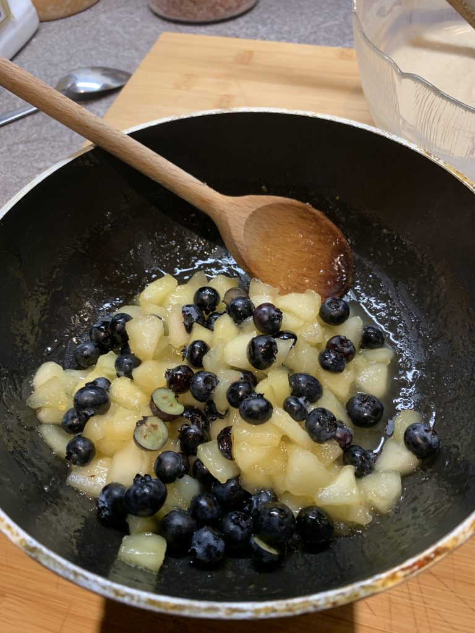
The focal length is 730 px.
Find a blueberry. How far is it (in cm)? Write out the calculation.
Pixel: (207, 548)
Edges: (206, 569), (208, 525)
Size in pixels = sqrt((208 - 206)**2 + (569 - 525)**2) = 44 px
True size ~ 1.5 cm
Distance from the camera = focal length * true size / size in pixels = 730 * 1.5 / 44 = 24.9 cm
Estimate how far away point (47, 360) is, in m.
0.31
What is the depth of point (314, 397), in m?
0.28
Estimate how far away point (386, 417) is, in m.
0.30
